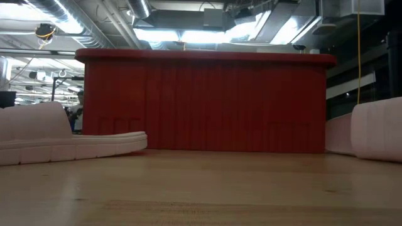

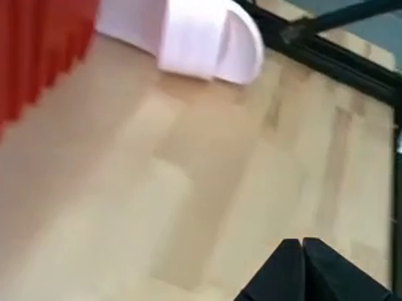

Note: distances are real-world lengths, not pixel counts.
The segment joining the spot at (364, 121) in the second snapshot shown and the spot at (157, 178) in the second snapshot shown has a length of 34 centimetres.
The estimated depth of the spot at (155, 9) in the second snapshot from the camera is 53 centimetres.
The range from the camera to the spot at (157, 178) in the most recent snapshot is 45 centimetres.
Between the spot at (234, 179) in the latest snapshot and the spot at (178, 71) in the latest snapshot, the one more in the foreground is the spot at (234, 179) in the latest snapshot.
